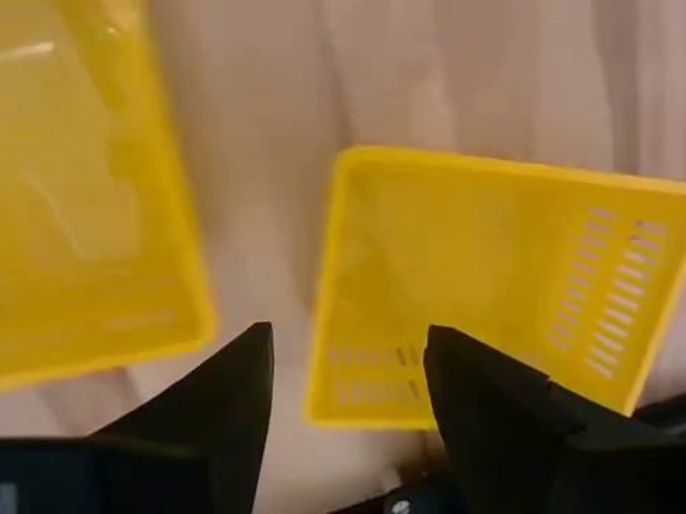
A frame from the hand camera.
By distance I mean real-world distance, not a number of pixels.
I'd like to know the distance between point column 588, row 364 and point column 675, row 72.
=> 0.148 metres
I want to know how far point column 605, row 390 is from the camera.
=> 0.228 metres
Are the camera and point column 470, row 239 separated by more than 0.11 metres?
=> Yes
In this photo, does point column 558, row 92 lie less than 0.5 metres from the point the shot was taken from?
=> Yes
What's the distance from my viewpoint to point column 588, row 364?
=> 0.234 metres
